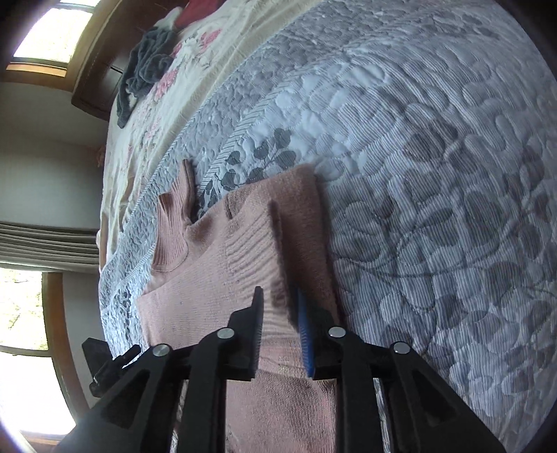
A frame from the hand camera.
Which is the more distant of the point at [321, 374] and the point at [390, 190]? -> the point at [390, 190]
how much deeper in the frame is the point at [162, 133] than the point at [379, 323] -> 335 mm
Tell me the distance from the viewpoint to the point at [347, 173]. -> 141 mm
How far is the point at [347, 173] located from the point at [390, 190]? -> 35 mm
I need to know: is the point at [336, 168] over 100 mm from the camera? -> yes
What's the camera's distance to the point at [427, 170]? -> 98 mm
